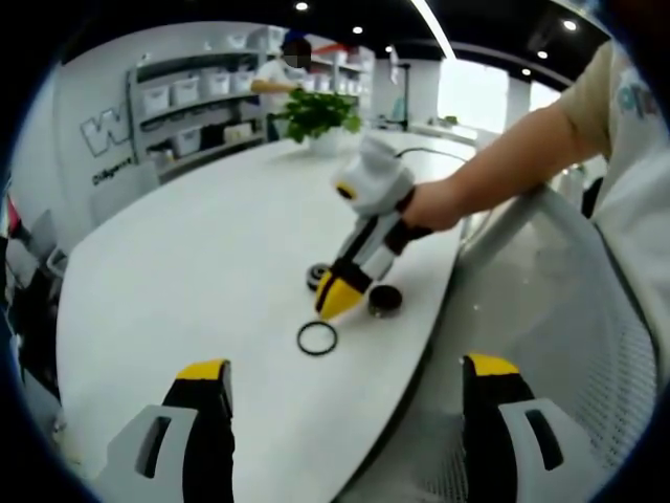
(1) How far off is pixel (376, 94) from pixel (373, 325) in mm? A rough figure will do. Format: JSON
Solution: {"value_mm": 5513}
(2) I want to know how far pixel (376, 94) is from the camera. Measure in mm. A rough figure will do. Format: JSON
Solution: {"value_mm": 4118}
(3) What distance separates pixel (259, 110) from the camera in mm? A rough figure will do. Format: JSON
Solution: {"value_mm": 2394}
